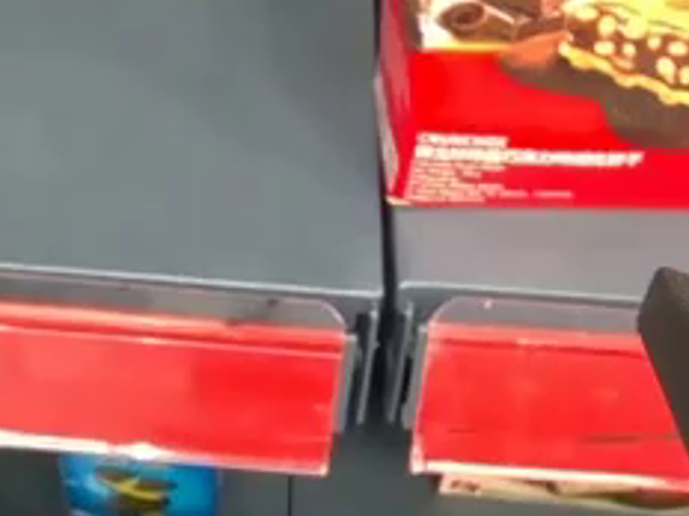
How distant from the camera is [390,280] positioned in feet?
0.799

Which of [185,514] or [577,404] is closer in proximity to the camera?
[577,404]

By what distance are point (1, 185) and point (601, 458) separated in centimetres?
16.7

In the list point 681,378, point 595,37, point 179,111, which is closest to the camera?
point 681,378

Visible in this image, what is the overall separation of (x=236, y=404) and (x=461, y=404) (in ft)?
0.179

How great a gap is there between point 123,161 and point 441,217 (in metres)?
0.085

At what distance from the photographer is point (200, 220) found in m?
0.246

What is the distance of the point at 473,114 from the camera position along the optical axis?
233 millimetres

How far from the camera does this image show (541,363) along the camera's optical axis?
0.234m

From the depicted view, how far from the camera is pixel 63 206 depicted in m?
0.246

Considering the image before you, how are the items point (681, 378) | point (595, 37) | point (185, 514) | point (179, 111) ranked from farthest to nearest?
point (185, 514), point (179, 111), point (595, 37), point (681, 378)

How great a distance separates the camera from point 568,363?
0.235m

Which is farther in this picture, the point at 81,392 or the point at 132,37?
the point at 132,37

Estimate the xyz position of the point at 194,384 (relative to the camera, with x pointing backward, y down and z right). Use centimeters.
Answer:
(-23.3, 3.1, -3.7)

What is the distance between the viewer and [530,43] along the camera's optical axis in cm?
22.0

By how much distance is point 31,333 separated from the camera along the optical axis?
22.6cm

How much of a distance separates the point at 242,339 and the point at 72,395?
0.046 m

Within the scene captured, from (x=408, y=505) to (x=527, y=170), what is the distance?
0.441m

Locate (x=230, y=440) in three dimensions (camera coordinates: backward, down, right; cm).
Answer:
(-24.1, 4.6, -2.9)

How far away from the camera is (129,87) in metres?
0.278

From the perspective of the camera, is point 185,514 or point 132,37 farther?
point 185,514

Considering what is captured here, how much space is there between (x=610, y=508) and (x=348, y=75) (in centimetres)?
46.2

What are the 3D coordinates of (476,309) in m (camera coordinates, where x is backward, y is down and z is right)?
(-0.235, 0.013, 0.030)
